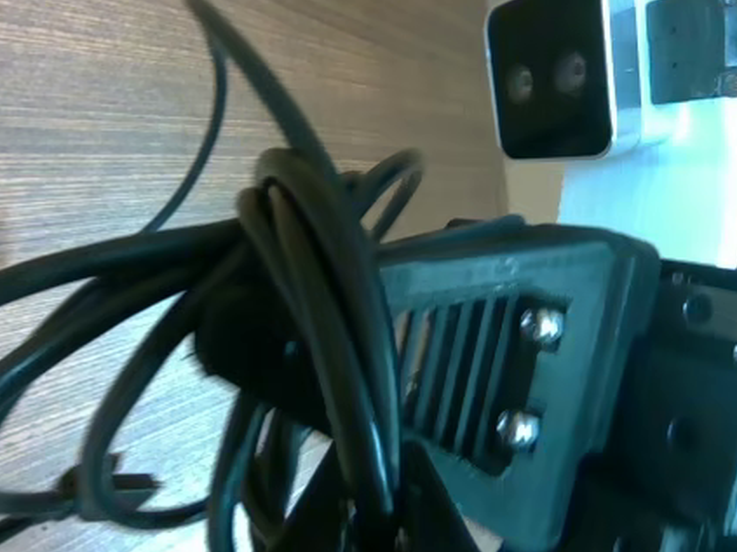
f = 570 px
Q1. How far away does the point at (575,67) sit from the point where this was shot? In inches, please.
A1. 5.0 in

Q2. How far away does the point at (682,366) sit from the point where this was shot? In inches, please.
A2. 4.2 in

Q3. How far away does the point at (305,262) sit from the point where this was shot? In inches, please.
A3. 3.5 in

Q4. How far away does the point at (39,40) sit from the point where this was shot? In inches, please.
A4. 11.8 in

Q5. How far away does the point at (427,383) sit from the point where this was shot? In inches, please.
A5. 4.4 in

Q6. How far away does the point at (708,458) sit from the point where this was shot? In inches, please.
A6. 3.9 in

